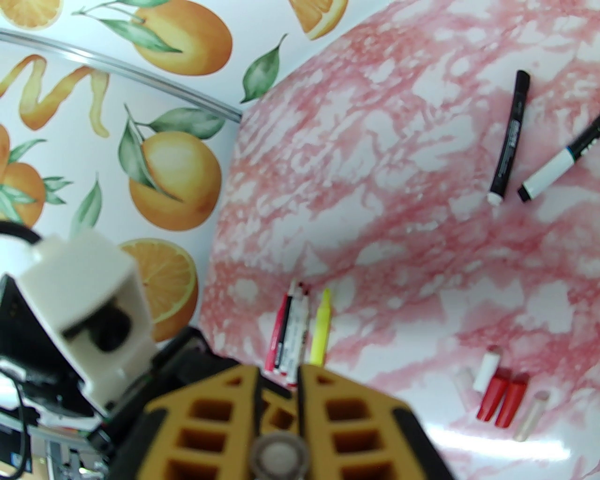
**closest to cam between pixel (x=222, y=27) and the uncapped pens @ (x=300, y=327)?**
The uncapped pens @ (x=300, y=327) is the nearer one.

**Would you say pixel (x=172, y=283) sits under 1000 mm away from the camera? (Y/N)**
Y

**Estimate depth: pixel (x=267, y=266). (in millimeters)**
The camera is 510 mm from pixel (x=267, y=266).

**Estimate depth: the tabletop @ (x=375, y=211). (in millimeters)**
I'd say 352 mm.

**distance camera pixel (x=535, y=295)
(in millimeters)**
Roughly 174 mm.

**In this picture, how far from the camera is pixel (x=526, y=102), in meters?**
Looks like 0.206 m.

